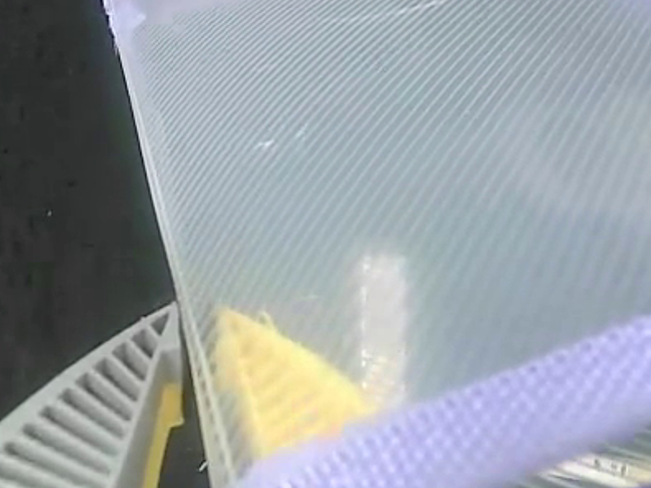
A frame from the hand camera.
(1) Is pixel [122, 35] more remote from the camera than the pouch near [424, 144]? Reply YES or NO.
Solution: YES
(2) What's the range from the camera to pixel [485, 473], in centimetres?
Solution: around 8.8 cm
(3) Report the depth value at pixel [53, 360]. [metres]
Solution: around 0.309 m
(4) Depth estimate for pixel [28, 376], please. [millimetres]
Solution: around 307 mm
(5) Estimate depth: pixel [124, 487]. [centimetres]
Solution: around 9.6 cm
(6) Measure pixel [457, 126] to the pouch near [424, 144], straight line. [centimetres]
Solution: around 1.3 cm
